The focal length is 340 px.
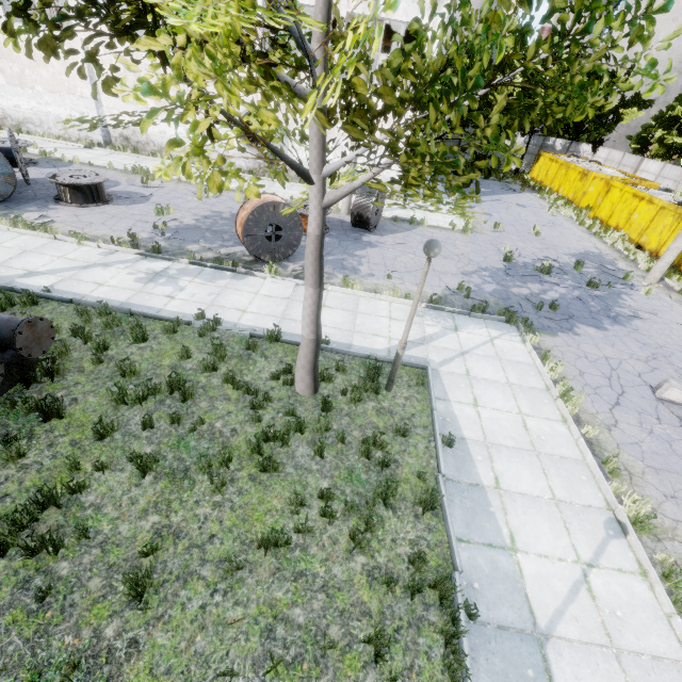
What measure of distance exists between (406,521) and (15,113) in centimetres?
3084

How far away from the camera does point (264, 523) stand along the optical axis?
502 cm

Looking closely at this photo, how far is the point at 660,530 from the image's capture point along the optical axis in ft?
19.1

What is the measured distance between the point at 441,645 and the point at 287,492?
2772 mm

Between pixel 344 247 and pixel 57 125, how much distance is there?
21.1 m

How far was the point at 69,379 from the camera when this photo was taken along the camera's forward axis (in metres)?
6.62

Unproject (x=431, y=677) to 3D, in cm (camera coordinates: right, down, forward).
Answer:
(104, 389, 394)

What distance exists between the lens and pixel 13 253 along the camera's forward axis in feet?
32.8

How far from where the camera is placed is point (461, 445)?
6668 millimetres

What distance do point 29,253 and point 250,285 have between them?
6588mm

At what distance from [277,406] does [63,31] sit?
5653 mm

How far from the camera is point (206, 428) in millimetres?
6172

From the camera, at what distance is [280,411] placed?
6.72 meters

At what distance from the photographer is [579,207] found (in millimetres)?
26719

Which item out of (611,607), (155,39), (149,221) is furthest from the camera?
(149,221)

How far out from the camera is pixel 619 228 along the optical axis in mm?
21516

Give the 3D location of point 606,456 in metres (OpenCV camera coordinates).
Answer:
(5.43, 2.36, 6.97)

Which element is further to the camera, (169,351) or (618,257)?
(618,257)

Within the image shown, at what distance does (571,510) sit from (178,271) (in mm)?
11328

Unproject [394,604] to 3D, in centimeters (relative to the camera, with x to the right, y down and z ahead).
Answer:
(70, 344, 445)

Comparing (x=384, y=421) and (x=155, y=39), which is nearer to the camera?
(x=155, y=39)

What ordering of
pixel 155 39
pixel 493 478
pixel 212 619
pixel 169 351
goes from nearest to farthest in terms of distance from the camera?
1. pixel 155 39
2. pixel 212 619
3. pixel 493 478
4. pixel 169 351

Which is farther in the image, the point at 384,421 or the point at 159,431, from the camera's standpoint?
the point at 384,421
